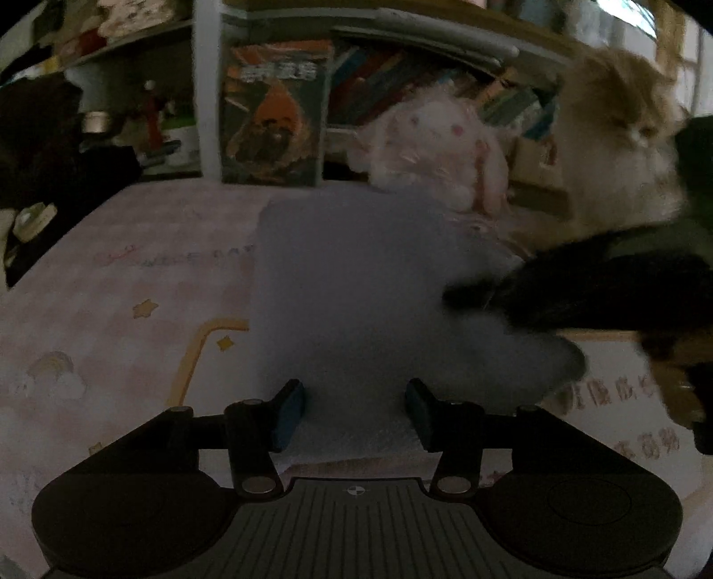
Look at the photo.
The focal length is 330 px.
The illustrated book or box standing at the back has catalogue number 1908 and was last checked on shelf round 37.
> how far is it the pink printed bed sheet near (x=112, y=290) to the pink plush toy near (x=437, y=143)
In mm, please. Number only.
435
> dist point (x=188, y=68) to the bookshelf near (x=209, y=89)? In mm, please. Number only.
283
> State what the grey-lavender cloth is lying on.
It is lying on a pink and white printed sheet.
> What is the distance between the camera and point (x=523, y=215)? In mm, please. Number only.
487
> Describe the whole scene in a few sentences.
A grey-lavender piece of cloth lies on a pink and white printed sheet, with a black gripper in the foreground and another dark, blurry device reaching in from the right. Behind it are shelves holding books and other items, with a pale pink plush toy and an illustrated book or box in front of them.
> Estimate depth: the bookshelf near (x=209, y=89). In mm, please. Number only.
410
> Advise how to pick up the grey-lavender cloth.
Pinch a single edge or corner gently and lift slowly so that the sheet underneath isn't pulled up with it.
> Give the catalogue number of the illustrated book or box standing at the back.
Catalogue number 1908.
